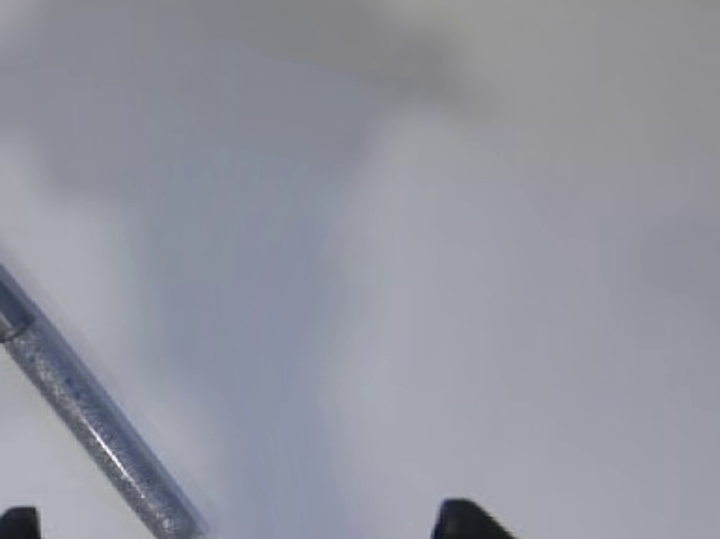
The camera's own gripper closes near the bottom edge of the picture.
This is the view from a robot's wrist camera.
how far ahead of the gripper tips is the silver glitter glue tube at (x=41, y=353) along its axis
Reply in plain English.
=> Measured along the approach axis, the fingertips are short of the silver glitter glue tube at (x=41, y=353) by 17.2 centimeters.
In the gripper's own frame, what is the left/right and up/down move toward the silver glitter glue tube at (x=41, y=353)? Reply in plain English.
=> The sideways and vertical offset from the gripper's axis to the silver glitter glue tube at (x=41, y=353) is 6.0 centimeters to the left and 5.5 centimeters down.
